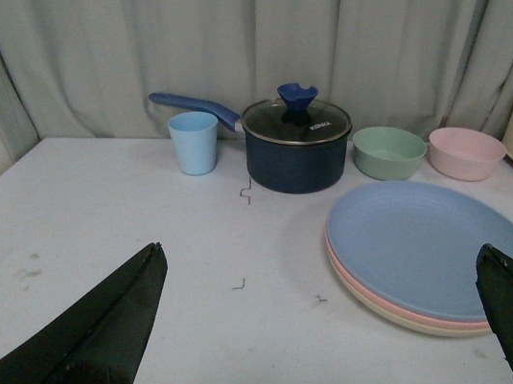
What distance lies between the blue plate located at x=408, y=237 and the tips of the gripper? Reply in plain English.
The fingertips are 408mm from the blue plate.

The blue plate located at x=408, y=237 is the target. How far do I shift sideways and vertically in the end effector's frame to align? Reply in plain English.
Move 154mm right and 245mm down.

